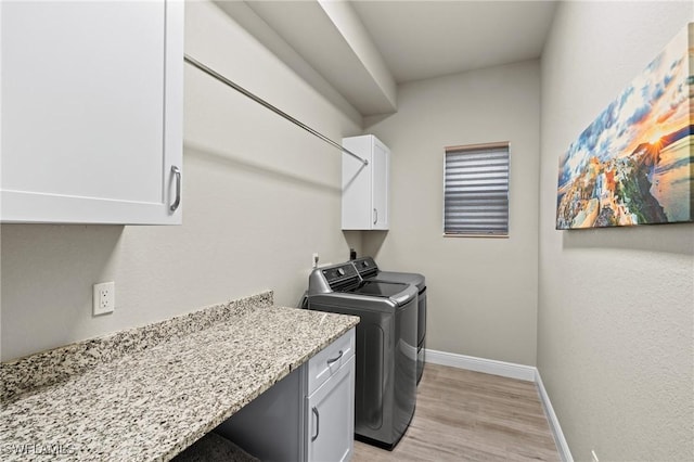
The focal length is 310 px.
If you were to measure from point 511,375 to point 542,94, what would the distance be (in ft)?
8.20

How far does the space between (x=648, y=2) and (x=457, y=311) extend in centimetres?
260

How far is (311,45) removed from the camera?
6.89ft

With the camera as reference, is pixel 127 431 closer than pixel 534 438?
Yes

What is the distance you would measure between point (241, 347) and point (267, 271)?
29.1 inches

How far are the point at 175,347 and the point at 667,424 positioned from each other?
5.24 ft

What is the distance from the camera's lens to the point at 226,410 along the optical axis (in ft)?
2.72

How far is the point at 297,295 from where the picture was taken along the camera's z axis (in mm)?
2250

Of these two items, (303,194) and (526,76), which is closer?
(303,194)

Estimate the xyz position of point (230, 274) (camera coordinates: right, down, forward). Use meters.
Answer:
(-0.63, 0.24, 1.67)

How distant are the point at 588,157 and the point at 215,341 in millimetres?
1794

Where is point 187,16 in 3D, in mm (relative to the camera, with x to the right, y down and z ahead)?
(-732, -980, 1417)

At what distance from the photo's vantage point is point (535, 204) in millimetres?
2799

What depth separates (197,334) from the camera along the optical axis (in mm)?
1405

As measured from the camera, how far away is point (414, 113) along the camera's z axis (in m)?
3.22

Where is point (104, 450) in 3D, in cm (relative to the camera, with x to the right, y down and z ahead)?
(-52, 47, 67)

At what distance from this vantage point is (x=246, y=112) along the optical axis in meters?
1.78

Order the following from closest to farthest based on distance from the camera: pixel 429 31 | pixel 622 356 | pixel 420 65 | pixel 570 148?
pixel 622 356
pixel 570 148
pixel 429 31
pixel 420 65

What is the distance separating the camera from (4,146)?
646mm

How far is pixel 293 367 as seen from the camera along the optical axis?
110 cm

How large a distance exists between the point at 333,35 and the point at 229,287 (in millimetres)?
1690

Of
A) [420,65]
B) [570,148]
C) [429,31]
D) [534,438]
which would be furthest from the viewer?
[420,65]
